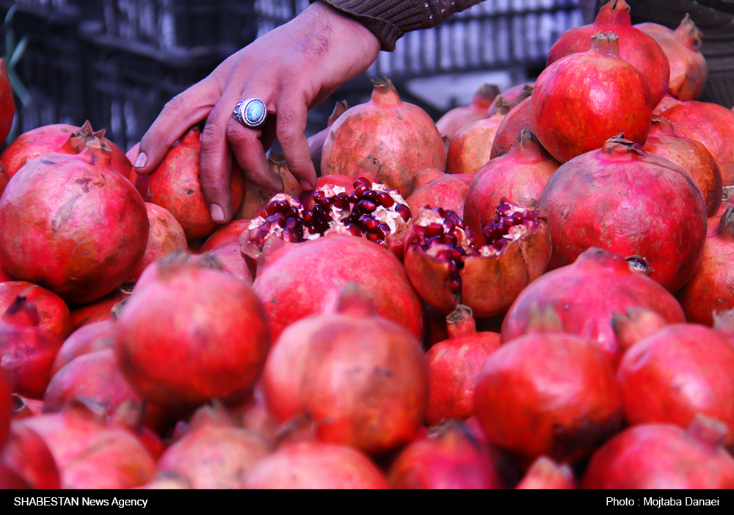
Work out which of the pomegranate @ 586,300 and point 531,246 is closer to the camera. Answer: The pomegranate @ 586,300 is closer to the camera.
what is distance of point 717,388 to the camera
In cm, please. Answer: Close to 49 cm.
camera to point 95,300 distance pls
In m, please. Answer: That's 0.75 m.
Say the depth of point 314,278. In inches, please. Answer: Point 314,278 sits about 25 in away.
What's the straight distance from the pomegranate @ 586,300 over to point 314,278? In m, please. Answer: Roughly 0.17 m.
